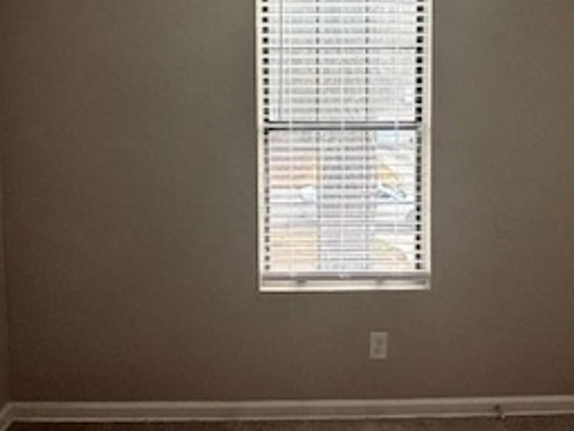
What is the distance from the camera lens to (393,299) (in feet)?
9.71

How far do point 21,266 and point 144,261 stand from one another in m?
0.57

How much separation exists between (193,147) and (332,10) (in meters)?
0.89

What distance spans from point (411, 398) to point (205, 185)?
139cm

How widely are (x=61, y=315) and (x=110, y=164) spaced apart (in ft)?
2.41

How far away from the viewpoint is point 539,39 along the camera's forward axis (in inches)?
105

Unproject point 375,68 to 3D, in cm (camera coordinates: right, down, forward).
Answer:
(41, -68, 277)

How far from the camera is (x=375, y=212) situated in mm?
2927

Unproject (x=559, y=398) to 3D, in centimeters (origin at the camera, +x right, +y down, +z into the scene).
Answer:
(129, 84, 301)

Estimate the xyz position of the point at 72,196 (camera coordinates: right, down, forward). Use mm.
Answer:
(-967, -108, 2909)

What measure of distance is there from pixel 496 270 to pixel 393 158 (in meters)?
0.71

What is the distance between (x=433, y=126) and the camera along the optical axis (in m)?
2.77

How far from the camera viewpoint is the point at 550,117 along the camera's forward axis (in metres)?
2.74

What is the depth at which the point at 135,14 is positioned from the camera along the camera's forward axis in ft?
8.92

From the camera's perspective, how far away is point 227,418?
307cm

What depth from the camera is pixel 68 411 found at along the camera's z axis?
3103 millimetres

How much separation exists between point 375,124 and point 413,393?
1.28 meters

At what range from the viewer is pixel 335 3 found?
8.88ft
